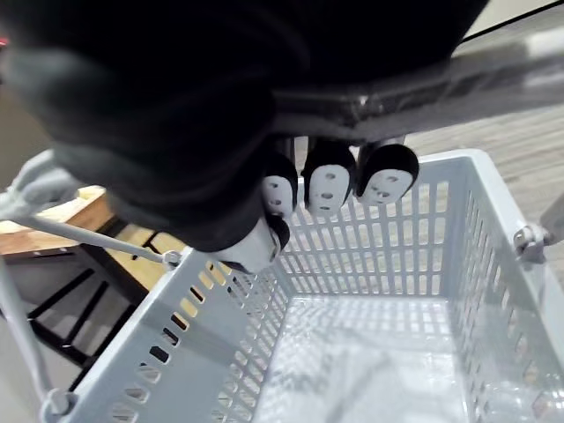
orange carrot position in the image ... can't see any orange carrot
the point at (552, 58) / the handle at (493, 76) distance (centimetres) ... 0.8
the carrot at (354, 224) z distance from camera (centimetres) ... not in the image
